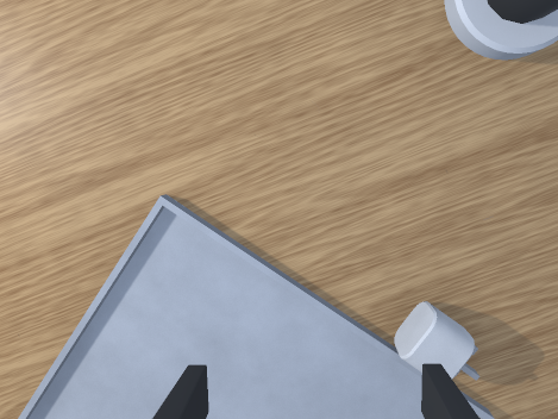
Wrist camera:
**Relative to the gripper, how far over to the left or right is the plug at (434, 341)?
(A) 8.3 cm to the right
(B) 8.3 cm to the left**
(A) 8.3 cm to the right

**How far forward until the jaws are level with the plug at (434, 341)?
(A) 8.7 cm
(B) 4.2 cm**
(A) 8.7 cm

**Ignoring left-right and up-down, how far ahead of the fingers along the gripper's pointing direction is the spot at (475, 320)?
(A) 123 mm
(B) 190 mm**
(A) 123 mm

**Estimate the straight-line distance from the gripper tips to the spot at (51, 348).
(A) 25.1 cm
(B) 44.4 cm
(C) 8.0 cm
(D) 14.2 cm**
(A) 25.1 cm

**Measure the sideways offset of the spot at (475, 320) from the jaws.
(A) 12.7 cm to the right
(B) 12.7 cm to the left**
(A) 12.7 cm to the right

